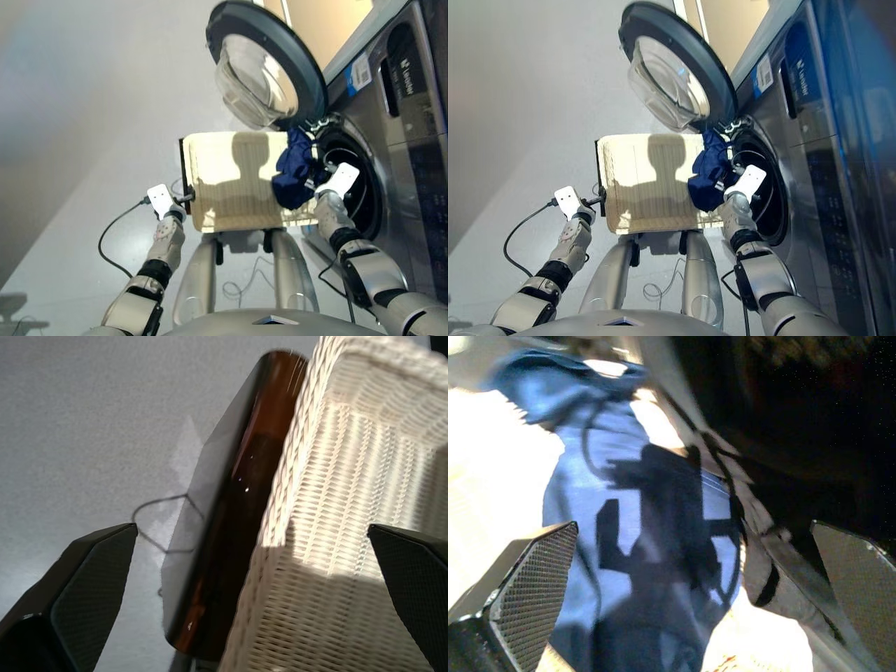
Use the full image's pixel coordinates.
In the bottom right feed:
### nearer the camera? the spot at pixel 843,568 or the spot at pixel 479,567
That's the spot at pixel 843,568.

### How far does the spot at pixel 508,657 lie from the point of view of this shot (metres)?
Roughly 0.065 m from the viewpoint.

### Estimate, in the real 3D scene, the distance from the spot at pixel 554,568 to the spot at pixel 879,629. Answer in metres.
Best guess: 0.098 m.

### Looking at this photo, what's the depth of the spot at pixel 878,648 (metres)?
Roughly 0.076 m.

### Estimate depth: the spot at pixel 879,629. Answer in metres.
The spot at pixel 879,629 sits about 0.076 m away.

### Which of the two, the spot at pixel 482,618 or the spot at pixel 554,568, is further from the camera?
The spot at pixel 554,568 is deeper.

